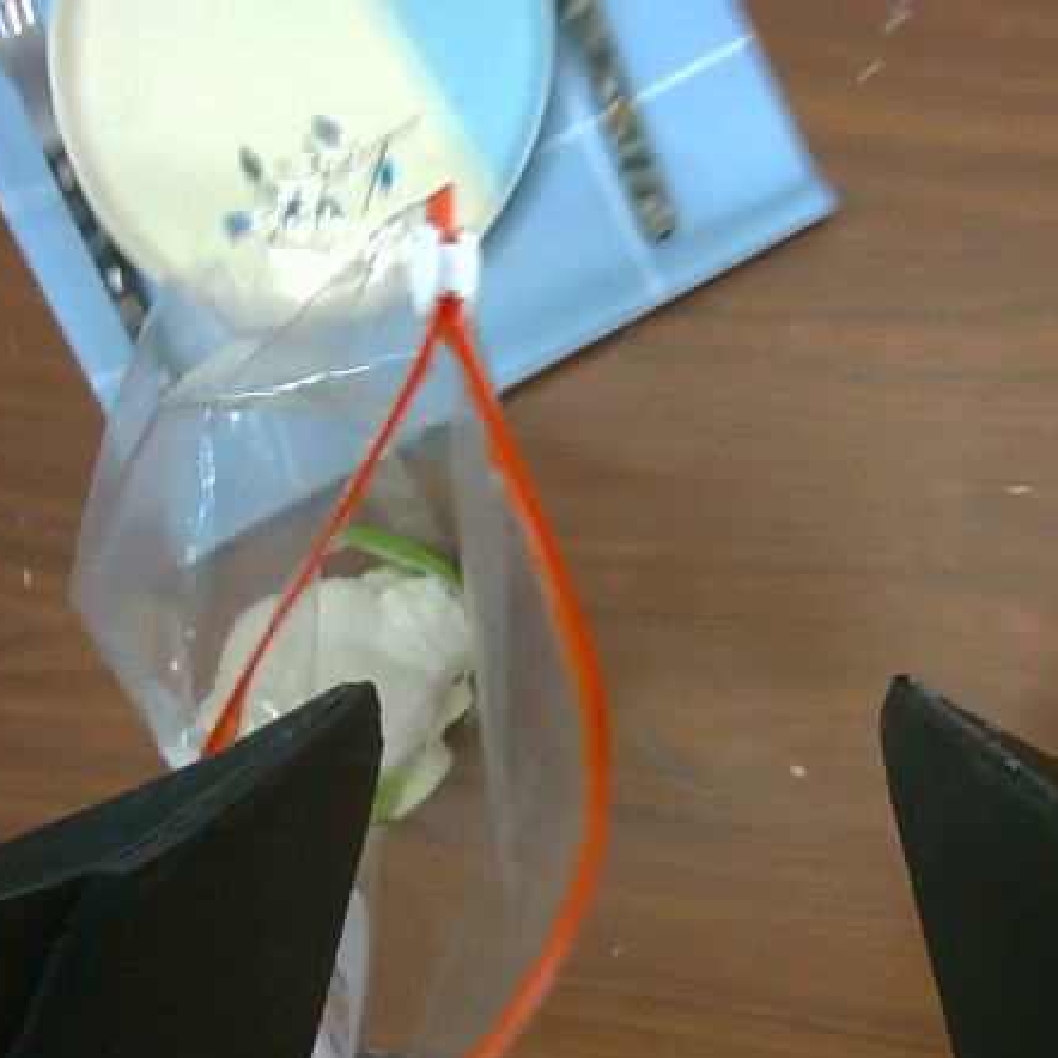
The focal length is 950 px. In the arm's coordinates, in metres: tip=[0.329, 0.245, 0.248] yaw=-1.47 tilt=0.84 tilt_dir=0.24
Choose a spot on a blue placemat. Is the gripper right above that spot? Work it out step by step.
Blue placemat: at (573, 274)
Going straight down, the gripper lands at: (722, 609)
Error right in the picture ≈ -0.057 m
Error up in the picture ≈ 0.131 m
Picture right, in the arm's axes = (cos(yaw), sin(yaw)) = (cos(-1.47), sin(-1.47)) = (0.101, -0.995)
Picture up, in the arm's axes = (-sin(yaw), cos(yaw)) = (0.995, 0.101)
Move = error right × picture right + error up × picture up = -0.057 × (0.101, -0.995) + 0.131 × (0.995, 0.101) = (0.125, 0.070) m
Target = tip + move = (0.329, 0.245) + (0.125, 0.070) = (0.454, 0.315) m
Distance to move = √(0.125² + 0.070²) = 0.143 m
Lined up (within 0.02 m)? 0.143 ≥ 0.02, so no
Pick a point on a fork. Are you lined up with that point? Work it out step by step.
Fork: at (20, 41)
Going straight down, the gripper lands at: (722, 609)
Error right in the picture ≈ -0.286 m
Error up in the picture ≈ 0.233 m
Picture right, in the arm's axes = (cos(yaw), sin(yaw)) = (cos(-1.47), sin(-1.47)) = (0.101, -0.995)
Picture up, in the arm's axes = (-sin(yaw), cos(yaw)) = (0.995, 0.101)
Move = error right × picture right + error up × picture up = -0.286 × (0.101, -0.995) + 0.233 × (0.995, 0.101) = (0.203, 0.308) m
Target = tip + move = (0.329, 0.245) + (0.203, 0.308) = (0.532, 0.553) m
Distance to move = √(0.203² + 0.308²) = 0.369 m
Lined up (within 0.02 m)? 0.369 ≥ 0.02, so no
